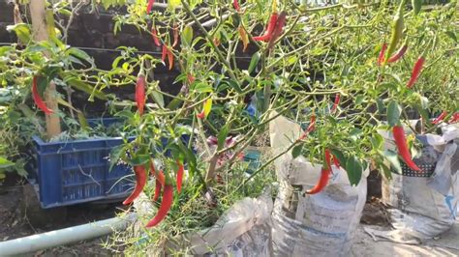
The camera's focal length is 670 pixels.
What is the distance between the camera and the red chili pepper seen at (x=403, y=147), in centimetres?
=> Close to 128 centimetres.
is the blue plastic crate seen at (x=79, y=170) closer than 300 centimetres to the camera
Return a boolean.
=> true
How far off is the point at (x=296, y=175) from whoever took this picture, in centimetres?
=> Its depth is about 196 centimetres.
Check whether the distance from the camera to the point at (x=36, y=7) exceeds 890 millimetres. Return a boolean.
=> true
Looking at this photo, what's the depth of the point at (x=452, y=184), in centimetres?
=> The depth is 237 centimetres.
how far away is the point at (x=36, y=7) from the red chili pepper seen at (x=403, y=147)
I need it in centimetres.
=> My estimate is 130 centimetres.
